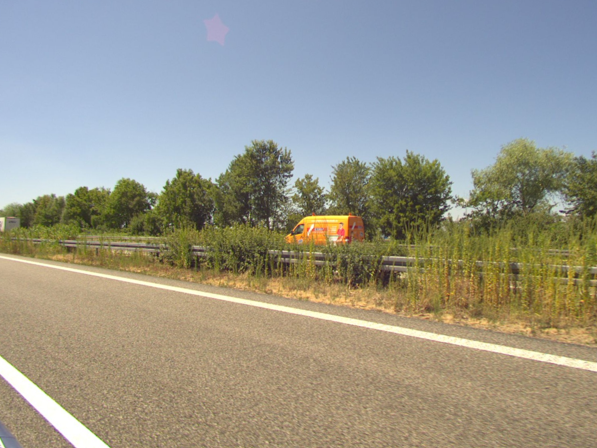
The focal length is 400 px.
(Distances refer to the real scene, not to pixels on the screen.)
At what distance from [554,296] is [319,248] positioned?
5.00m

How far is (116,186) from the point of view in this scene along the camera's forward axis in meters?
68.7

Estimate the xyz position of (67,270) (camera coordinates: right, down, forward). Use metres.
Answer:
(-7.92, 1.56, 13.84)

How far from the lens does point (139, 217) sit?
61.6 m

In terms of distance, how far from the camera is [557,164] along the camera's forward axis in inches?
1170

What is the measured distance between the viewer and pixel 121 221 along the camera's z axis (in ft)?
226

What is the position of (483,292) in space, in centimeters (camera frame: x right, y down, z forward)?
(315, 112, 676)

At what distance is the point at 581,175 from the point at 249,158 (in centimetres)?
2978

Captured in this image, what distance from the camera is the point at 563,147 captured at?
29.4m

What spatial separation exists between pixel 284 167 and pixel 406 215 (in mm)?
15291

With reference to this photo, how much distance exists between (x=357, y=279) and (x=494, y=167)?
26.7 m

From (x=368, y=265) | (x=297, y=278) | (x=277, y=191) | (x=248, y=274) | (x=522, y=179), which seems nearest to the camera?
(x=368, y=265)

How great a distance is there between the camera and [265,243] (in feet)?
36.2

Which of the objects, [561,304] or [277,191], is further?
[277,191]

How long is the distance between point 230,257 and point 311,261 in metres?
3.20

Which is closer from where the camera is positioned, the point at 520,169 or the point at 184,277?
the point at 184,277

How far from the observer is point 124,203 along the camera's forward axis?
66.6 m

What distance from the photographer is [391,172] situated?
32.7 m

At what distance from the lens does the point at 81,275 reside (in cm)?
1226

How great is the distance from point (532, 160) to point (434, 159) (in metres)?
7.16

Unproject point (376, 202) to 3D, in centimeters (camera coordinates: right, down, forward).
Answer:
(680, -182, 3467)

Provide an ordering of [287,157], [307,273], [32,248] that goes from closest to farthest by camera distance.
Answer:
[307,273], [32,248], [287,157]

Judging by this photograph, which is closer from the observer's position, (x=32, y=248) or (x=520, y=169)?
(x=32, y=248)
